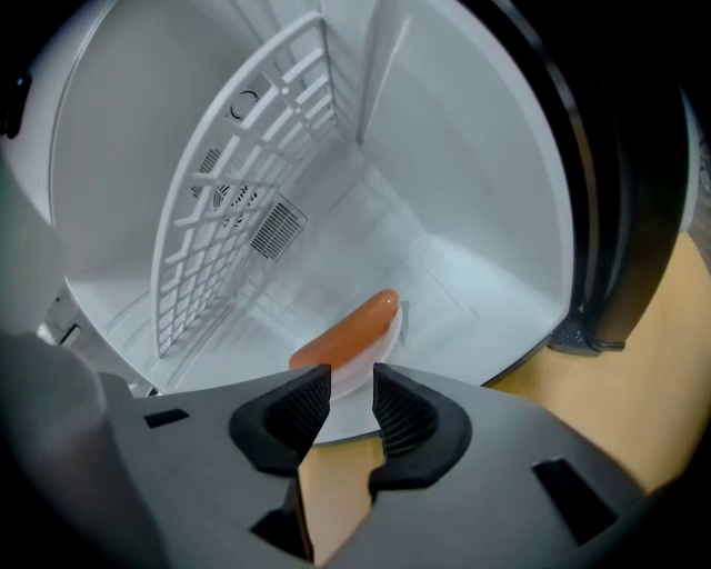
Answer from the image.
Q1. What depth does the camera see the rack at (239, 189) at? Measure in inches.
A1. Estimated at 4.6 in.

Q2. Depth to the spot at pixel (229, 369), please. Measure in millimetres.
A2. I'd estimate 217 mm.

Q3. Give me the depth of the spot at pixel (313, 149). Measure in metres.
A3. About 0.187 m from the camera.

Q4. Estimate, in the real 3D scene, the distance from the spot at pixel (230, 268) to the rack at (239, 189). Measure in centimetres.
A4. Roughly 20.3 cm.

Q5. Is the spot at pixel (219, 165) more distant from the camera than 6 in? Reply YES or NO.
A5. NO.

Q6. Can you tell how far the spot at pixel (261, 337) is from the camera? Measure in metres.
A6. It's about 0.305 m away.

